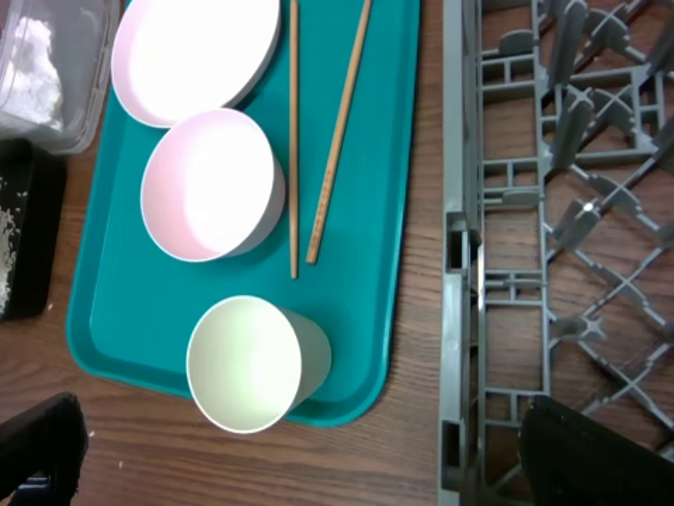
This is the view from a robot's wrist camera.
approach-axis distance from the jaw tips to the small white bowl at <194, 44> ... 40.3 cm
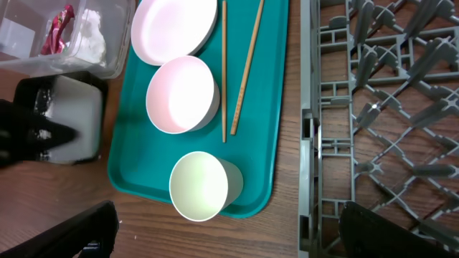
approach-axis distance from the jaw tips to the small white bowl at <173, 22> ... 40.5 cm
